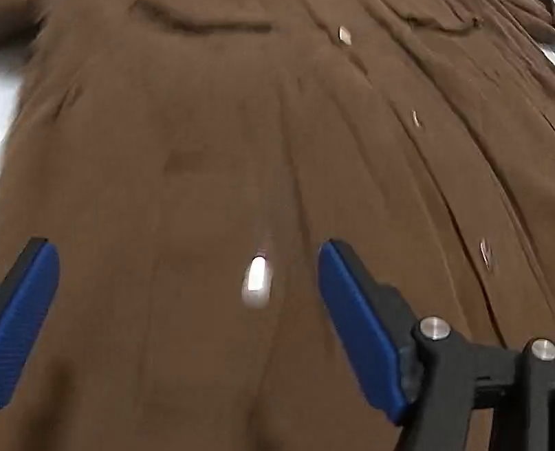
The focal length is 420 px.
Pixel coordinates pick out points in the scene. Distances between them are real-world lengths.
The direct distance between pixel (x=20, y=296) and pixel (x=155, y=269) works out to 11 centimetres.
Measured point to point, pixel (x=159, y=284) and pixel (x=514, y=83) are 37 centimetres apart.
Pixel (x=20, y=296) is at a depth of 8 centimetres.
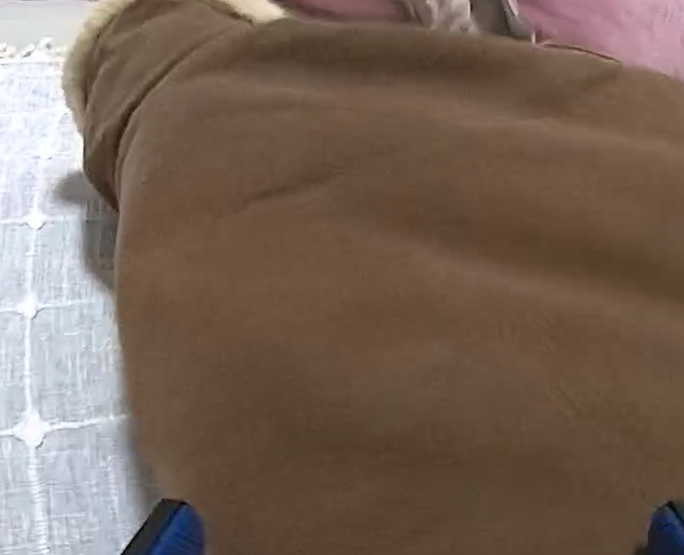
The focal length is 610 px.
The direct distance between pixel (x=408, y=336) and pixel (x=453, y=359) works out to 1 centimetre.
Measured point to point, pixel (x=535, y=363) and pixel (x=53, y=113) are 38 centimetres apart.
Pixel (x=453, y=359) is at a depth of 13 centimetres.
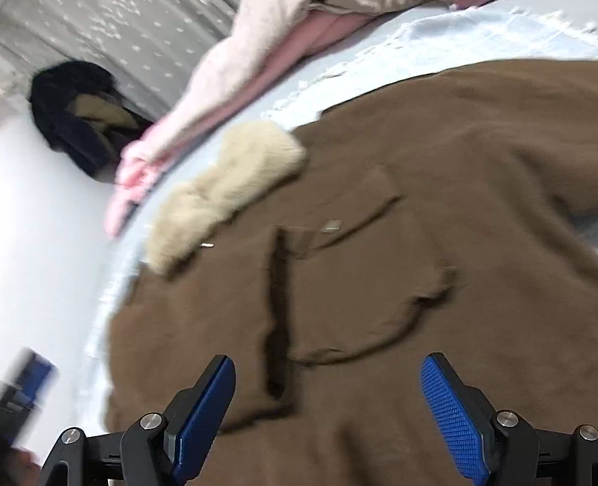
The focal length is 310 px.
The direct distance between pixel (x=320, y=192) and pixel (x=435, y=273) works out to 14 centimetres.
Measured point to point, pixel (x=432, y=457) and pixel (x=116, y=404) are 38 centimetres apart.
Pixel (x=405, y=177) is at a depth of 21 centimetres.
